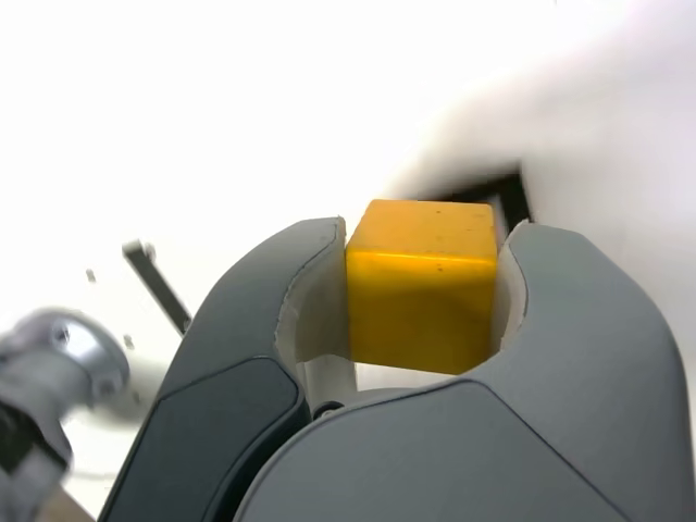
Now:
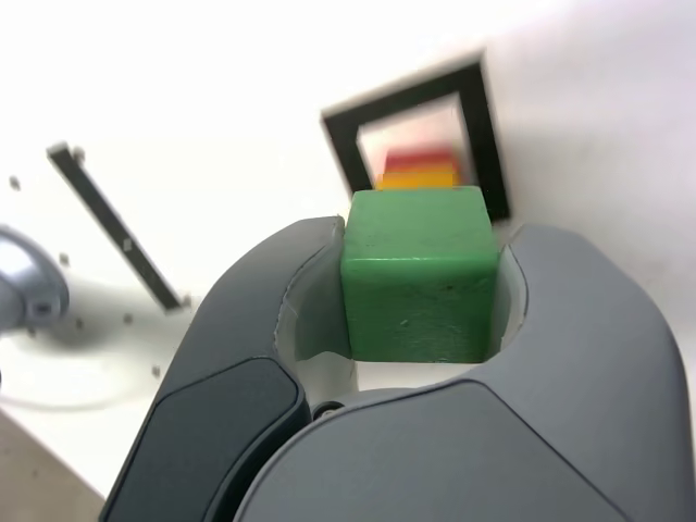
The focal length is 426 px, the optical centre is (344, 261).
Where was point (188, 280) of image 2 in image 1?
hidden
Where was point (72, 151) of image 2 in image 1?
[144, 249]
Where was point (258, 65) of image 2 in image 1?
[315, 176]
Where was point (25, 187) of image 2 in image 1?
[100, 279]
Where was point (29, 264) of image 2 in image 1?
[96, 345]
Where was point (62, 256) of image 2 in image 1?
[126, 337]
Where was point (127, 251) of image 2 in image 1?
[187, 333]
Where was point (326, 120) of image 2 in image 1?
hidden
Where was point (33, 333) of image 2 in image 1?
[92, 407]
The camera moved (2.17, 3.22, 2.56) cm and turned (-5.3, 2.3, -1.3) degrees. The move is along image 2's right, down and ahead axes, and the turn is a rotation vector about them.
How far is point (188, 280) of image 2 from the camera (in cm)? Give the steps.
Match in image 1: hidden, so can't triangulate
Depth by eye ~ 33.9 cm
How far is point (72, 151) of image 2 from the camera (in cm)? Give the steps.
Match in image 1: (144, 249)
Lens distortion: small
Corrected for the turn = (144, 249) rotated by (5.3, -2.3, 1.3) degrees = (122, 204)
Parallax in y = 204 - 151 = 53 px
Pixels from centre = 204 - 261 = -57 px
Depth = (focal length * move down - pixels from centre * move ahead) / parallax = (426 * 3.22 - (-57) * 2.56) / 53 = (1371.72 - (-145.92)) / 53 = 1517.64 / 53 = 28.6 cm
